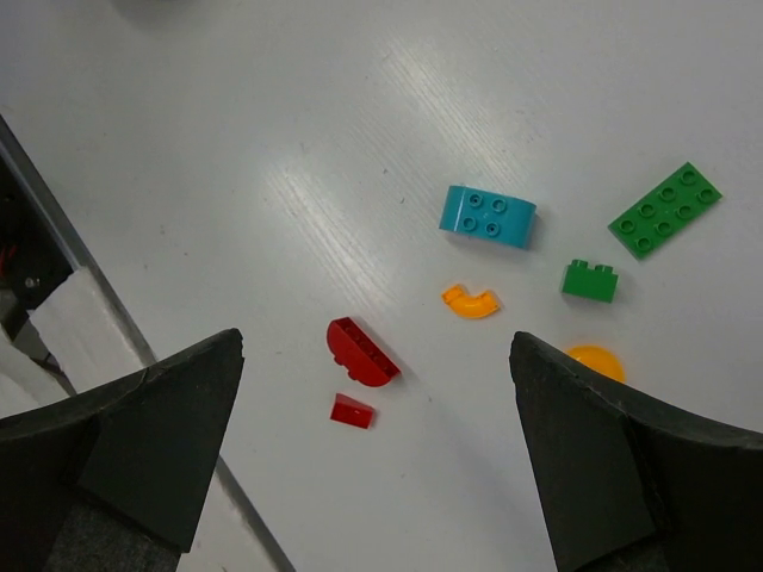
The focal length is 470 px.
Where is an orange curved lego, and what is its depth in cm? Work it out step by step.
Position in the image: (467, 306)
Edges: (442, 297), (498, 309)
Size in the image = √((498 - 442)² + (309 - 297)²) = 57 px
Actual size ≈ 4.2 cm
Depth = focal length · actual size / size in the image = 470 · 4.2 / 57 = 34.6 cm
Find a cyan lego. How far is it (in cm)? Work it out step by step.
Position in the image: (485, 215)
Edges: (445, 205), (532, 226)
Size in the image = √((532 - 445)² + (226 - 205)²) = 89 px
Actual size ≈ 6.1 cm
Depth = focal length · actual size / size in the image = 470 · 6.1 / 89 = 32.2 cm
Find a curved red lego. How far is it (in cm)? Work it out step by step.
Position in the image: (353, 350)
Edges: (329, 325), (385, 384)
Size in the image = √((385 - 329)² + (384 - 325)²) = 81 px
Actual size ≈ 6.1 cm
Depth = focal length · actual size / size in the image = 470 · 6.1 / 81 = 35.4 cm
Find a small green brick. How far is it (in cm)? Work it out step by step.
Position in the image: (684, 196)
Edges: (649, 192), (680, 230)
Size in the image = √((680 - 649)² + (230 - 192)²) = 49 px
Actual size ≈ 3.2 cm
Depth = focal length · actual size / size in the image = 470 · 3.2 / 49 = 30.7 cm
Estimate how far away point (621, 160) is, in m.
0.324
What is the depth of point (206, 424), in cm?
12.3
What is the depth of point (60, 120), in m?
0.472
